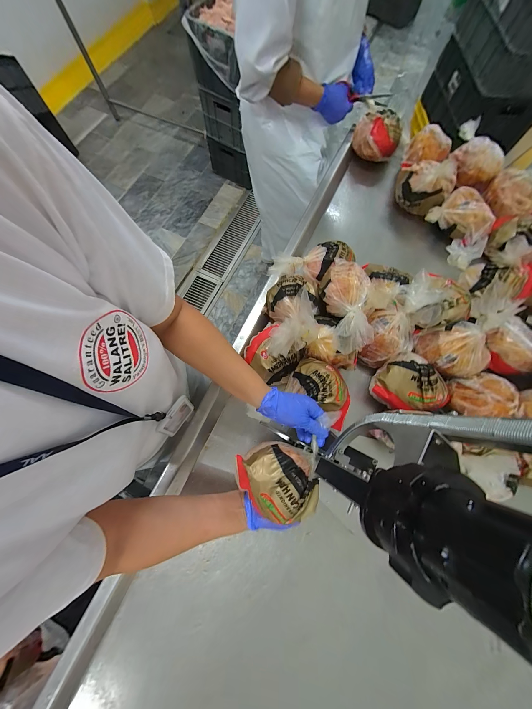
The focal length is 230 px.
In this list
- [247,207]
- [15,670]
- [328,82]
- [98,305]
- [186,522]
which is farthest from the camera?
[247,207]

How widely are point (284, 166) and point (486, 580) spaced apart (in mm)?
1005

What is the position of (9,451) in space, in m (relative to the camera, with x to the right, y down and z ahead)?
(-0.171, 0.065, 0.156)

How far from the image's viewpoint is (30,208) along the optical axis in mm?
149

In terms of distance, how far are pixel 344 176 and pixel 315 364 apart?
2.103 feet

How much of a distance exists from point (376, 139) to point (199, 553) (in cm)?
112.3

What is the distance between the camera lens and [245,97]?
640 mm

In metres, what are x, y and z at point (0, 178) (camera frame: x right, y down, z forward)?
(-0.153, -0.101, 0.134)

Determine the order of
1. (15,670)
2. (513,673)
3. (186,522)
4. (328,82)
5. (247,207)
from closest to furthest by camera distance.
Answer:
(186,522) → (513,673) → (15,670) → (328,82) → (247,207)

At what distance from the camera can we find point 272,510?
1.181 ft

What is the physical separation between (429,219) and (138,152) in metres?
2.48

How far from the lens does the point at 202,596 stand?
45.1 centimetres

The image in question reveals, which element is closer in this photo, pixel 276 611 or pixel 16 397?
pixel 16 397

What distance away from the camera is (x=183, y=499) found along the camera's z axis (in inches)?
15.63

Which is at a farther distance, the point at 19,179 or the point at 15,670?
the point at 15,670

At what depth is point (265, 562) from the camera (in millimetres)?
469

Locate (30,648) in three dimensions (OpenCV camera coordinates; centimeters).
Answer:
(-54.0, 67.3, 53.4)

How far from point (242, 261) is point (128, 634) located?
5.387 ft

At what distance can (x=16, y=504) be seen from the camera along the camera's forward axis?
0.565 feet

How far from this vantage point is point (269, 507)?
14.17 inches

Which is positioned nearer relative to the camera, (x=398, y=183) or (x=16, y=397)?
(x=16, y=397)

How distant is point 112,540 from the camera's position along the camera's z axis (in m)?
0.31

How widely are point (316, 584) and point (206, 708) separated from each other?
283mm
